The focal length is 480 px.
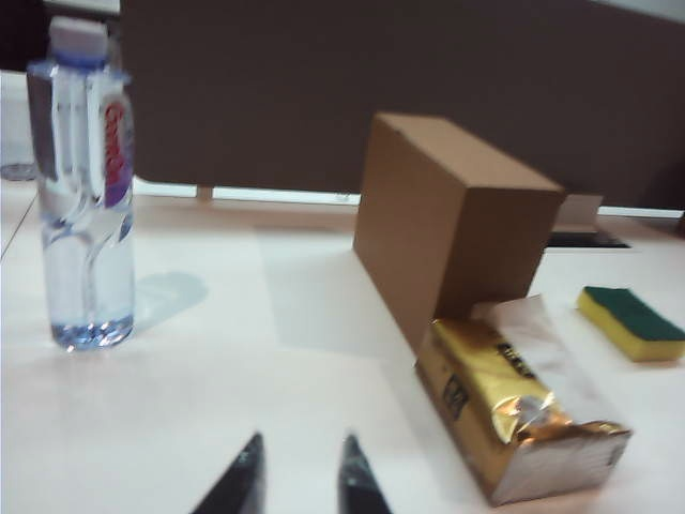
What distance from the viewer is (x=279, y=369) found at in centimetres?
40.8

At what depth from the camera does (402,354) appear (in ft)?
1.495

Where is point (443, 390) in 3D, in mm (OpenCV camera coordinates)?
(72, 104, 383)

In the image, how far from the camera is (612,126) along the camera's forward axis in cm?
84.7

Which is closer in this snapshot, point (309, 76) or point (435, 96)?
point (309, 76)

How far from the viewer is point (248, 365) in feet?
1.336

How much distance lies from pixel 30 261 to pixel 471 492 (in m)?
0.457

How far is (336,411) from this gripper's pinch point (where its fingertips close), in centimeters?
29.4

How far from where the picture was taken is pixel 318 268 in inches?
22.77

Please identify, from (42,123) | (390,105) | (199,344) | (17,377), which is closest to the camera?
(42,123)

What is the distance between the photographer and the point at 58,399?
1.124 ft

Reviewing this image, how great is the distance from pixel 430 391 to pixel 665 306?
43.0 cm

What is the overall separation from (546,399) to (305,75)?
49.7 centimetres

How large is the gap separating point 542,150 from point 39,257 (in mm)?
744

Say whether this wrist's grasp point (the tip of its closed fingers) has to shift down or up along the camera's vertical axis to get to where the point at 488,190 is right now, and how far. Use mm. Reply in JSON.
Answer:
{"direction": "up", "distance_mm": 90}

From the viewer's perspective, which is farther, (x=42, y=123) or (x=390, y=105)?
(x=390, y=105)

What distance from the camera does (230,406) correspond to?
0.364 meters

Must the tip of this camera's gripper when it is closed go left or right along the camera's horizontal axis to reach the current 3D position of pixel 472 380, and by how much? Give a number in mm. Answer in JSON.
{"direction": "right", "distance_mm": 97}

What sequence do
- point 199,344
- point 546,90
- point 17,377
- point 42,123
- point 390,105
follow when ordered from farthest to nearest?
point 546,90 → point 390,105 → point 199,344 → point 17,377 → point 42,123

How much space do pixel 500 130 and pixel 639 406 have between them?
47.6 cm

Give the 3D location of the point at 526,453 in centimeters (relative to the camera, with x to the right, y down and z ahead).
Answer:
(11.0, 12.3, 30.9)

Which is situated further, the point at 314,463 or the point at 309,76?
the point at 309,76

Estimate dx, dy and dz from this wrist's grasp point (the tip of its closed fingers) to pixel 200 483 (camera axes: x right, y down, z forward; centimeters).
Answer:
(-8.5, 10.2, 21.0)

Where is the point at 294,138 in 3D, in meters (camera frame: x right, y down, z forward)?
(-0.080, -0.169, 0.684)

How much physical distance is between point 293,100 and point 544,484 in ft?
1.740

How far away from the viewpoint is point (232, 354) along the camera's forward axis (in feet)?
1.361

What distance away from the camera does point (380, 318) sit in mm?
503
